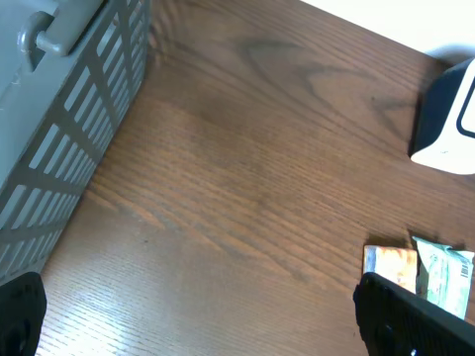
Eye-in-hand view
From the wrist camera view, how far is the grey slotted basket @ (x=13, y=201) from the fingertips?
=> 117 mm
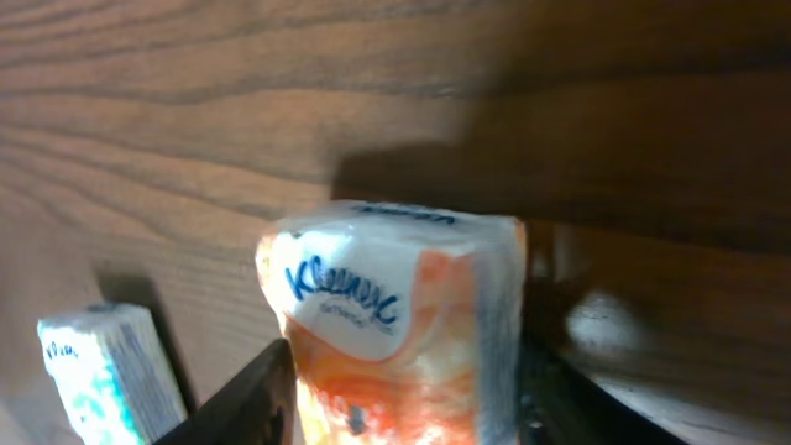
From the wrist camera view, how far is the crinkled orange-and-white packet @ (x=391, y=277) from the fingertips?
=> 36 mm
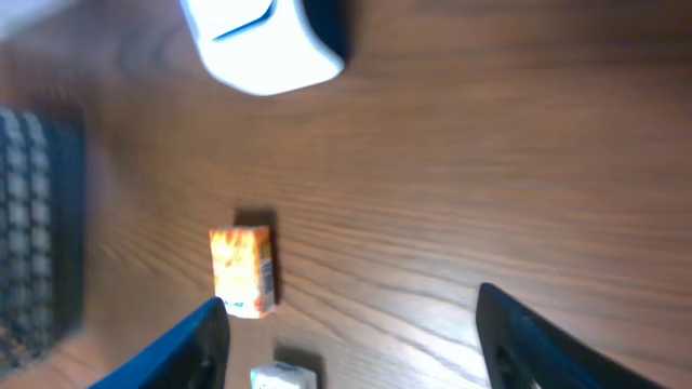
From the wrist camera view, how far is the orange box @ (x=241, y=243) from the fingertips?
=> 203 mm
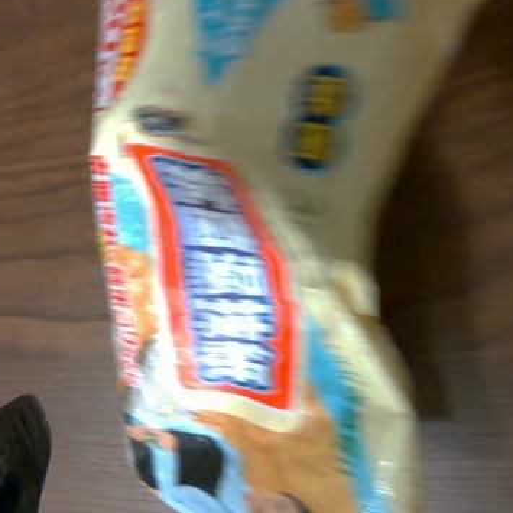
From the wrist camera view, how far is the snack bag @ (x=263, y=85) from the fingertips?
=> 71 mm
